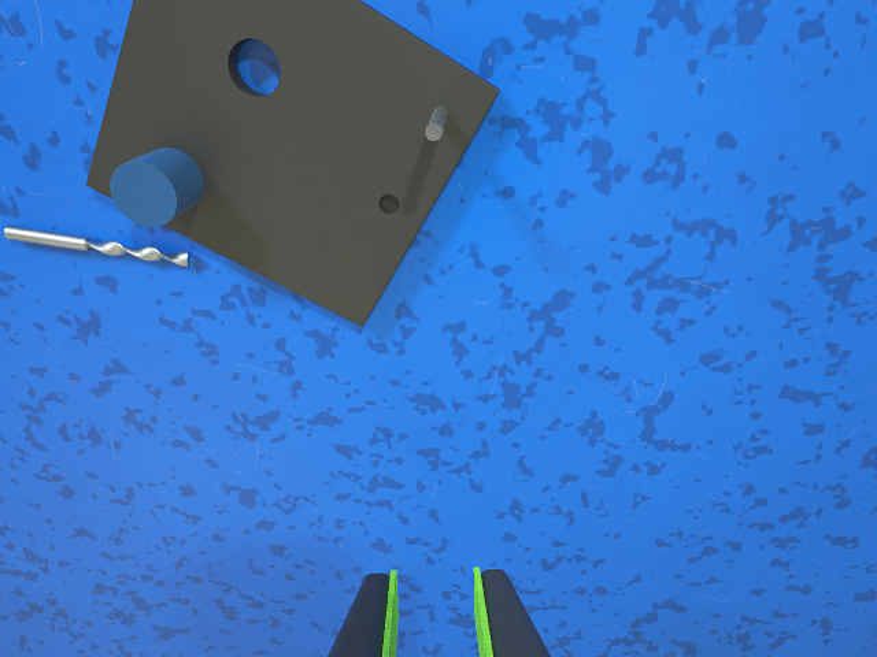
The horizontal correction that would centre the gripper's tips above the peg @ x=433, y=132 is 10 centimetres.
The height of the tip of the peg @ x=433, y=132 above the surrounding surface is 3 centimetres.
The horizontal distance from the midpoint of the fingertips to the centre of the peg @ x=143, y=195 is 12 centimetres.
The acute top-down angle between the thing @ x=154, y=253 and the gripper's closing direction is 9°.
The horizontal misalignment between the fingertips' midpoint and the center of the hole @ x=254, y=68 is 13 centimetres.
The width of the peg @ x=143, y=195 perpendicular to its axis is 2 centimetres.
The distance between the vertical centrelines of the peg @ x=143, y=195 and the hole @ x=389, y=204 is 7 centimetres.
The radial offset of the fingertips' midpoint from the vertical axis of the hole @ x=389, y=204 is 8 centimetres.
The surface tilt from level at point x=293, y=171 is 0°.
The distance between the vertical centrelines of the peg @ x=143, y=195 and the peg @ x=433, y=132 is 9 centimetres.
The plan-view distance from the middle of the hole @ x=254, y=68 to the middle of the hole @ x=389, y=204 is 6 centimetres.
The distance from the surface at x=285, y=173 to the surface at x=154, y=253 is 6 centimetres.
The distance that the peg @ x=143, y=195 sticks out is 2 centimetres.
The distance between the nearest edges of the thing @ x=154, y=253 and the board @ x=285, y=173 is 1 centimetre.
